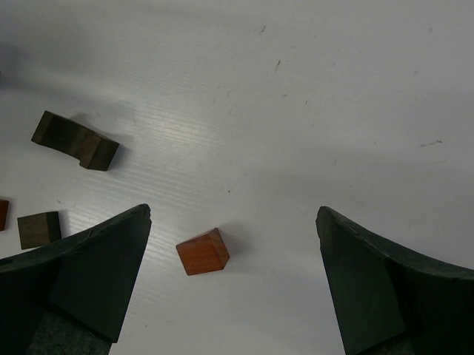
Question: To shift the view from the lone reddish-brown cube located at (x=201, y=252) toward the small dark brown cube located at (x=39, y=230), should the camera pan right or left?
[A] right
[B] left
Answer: B

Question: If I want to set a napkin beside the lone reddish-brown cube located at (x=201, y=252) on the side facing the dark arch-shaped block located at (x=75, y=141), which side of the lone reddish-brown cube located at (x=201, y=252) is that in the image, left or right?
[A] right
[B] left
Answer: B

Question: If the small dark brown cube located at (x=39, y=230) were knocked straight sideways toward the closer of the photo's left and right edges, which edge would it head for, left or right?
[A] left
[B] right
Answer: A

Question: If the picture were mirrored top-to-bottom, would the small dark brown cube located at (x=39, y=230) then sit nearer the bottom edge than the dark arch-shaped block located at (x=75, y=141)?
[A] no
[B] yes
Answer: A

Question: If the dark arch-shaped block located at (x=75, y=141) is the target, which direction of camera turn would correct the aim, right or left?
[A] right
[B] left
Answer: B

